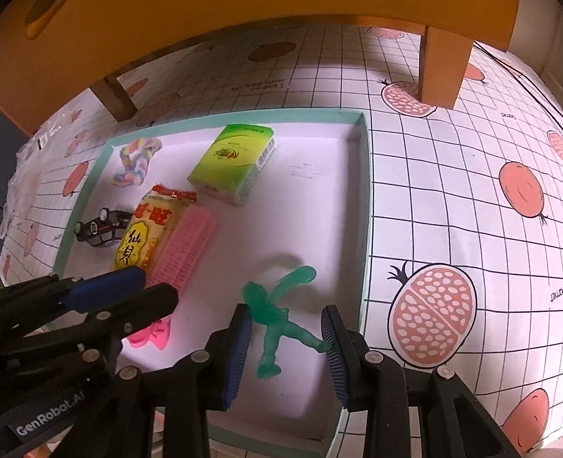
The surface at (203,181) to the spot located at (186,245), how far in centimetres? Use a full sentence.
Answer: Going straight from the surface at (203,181) to the spot located at (186,245) covers 5.1 centimeters.
am i right that the surface at (190,216) is further from camera than the surface at (266,351)
Answer: Yep.
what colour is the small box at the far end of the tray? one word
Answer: Green
How long would a straight line from the surface at (402,106) to the surface at (147,100) be in centimetres? Use a full sentence.
Answer: The 3D distance between the surface at (402,106) and the surface at (147,100) comes to 36.6 centimeters.
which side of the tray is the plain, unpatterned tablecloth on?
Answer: The tablecloth isn't plain, it has a line grid and pink-red fruit prints on it.
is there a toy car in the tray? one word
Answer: Yes
